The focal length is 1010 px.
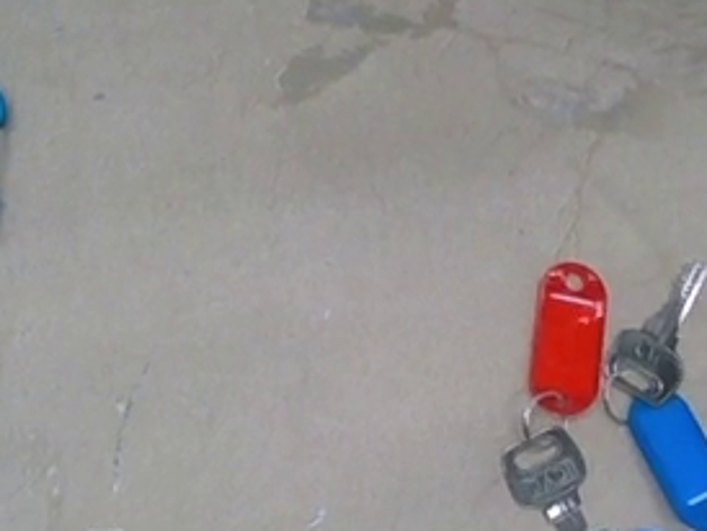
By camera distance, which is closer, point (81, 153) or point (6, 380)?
point (6, 380)

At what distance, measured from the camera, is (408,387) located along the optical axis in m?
0.294

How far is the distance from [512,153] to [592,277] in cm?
4.7

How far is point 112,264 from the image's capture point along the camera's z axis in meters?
0.287

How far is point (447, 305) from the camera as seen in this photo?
30.4 centimetres

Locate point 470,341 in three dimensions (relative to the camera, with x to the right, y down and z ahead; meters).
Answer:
(0.035, 0.023, 0.302)

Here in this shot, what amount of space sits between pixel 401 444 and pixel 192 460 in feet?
0.196

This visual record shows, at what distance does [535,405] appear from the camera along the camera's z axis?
0.300m

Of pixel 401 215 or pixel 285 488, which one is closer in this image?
pixel 285 488

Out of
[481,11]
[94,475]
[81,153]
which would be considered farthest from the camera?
[481,11]

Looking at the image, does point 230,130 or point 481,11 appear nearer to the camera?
point 230,130

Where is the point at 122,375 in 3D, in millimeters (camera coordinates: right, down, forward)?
(-64, 30, 278)

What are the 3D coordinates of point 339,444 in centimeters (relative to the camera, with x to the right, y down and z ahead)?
(-0.4, 5.1, 28.5)

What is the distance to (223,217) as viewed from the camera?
0.976 ft

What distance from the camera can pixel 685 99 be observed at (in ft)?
1.125

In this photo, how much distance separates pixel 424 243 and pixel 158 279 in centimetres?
8.0

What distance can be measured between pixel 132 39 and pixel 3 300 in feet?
0.283

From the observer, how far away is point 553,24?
34.0 cm

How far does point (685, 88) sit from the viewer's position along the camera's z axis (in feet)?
1.129

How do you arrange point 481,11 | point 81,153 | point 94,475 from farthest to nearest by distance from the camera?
point 481,11
point 81,153
point 94,475

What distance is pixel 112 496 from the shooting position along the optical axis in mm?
269

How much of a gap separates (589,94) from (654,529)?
0.468 feet

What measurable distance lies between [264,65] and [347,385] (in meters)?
0.100
